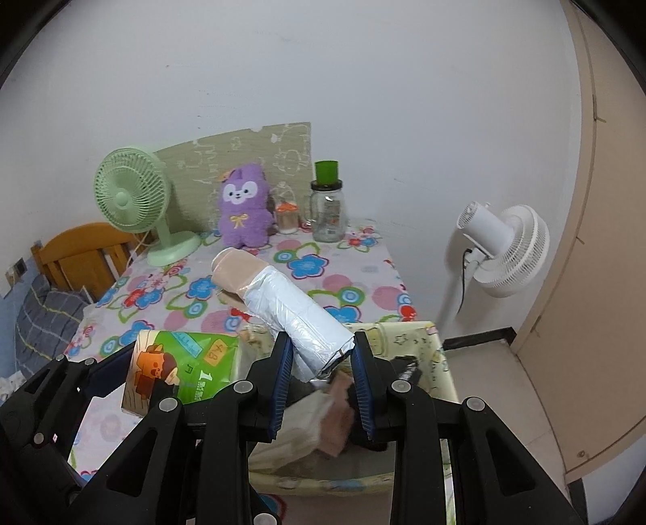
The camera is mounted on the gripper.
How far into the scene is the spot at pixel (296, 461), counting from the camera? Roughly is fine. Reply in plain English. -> About 20cm.
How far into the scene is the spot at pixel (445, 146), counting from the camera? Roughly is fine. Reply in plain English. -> About 58cm.
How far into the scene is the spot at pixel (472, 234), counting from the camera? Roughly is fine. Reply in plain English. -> About 57cm.
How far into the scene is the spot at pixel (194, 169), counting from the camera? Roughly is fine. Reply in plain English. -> About 60cm.
